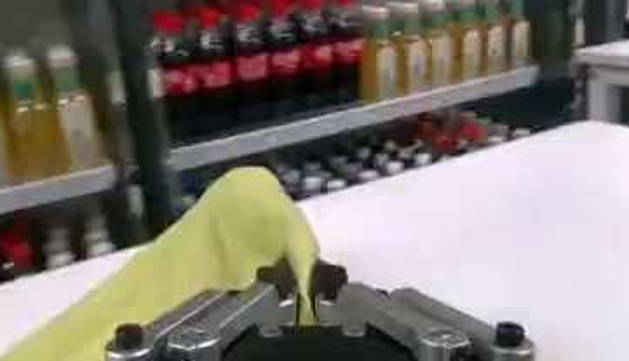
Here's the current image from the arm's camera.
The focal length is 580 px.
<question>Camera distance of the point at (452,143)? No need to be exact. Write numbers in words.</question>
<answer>one hundred twenty-nine centimetres</answer>
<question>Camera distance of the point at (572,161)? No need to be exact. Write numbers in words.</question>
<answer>sixty-three centimetres</answer>
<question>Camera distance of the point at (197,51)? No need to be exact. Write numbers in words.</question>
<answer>one hundred centimetres</answer>
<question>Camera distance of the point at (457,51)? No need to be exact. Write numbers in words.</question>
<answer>one hundred twenty-seven centimetres</answer>
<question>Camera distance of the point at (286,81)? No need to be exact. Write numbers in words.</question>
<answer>one hundred ten centimetres</answer>
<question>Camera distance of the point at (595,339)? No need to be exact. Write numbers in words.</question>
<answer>thirty-five centimetres</answer>
